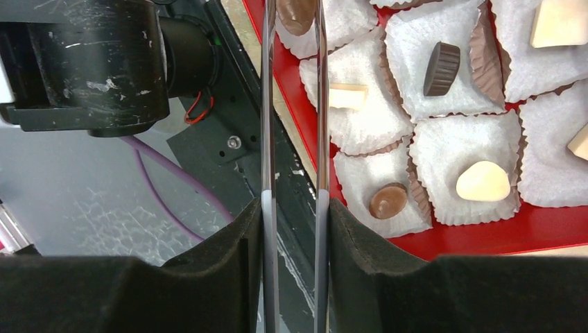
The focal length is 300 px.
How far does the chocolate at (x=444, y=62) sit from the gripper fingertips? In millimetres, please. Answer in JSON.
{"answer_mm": 139}
